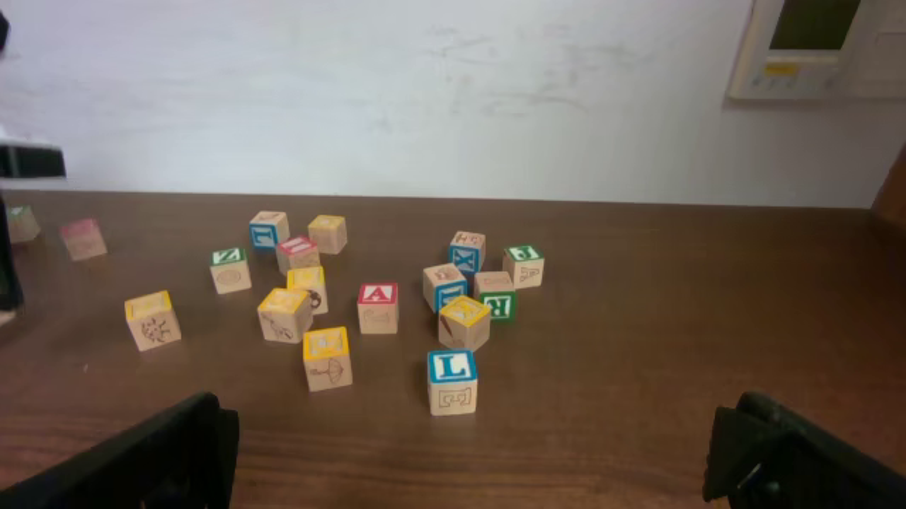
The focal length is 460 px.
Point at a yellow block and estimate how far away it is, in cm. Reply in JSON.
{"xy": [326, 344], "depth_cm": 32.1}
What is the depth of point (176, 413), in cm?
7.8
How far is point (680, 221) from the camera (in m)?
0.581
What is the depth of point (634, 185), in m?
0.626
